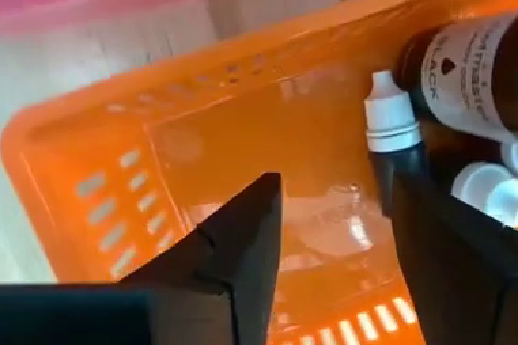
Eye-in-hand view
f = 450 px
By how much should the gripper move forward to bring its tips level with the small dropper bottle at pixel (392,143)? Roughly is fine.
Approx. 3 cm.
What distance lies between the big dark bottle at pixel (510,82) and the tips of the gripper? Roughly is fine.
5 cm, roughly.
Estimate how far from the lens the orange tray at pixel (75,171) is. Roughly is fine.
The orange tray at pixel (75,171) sits about 10 cm away.
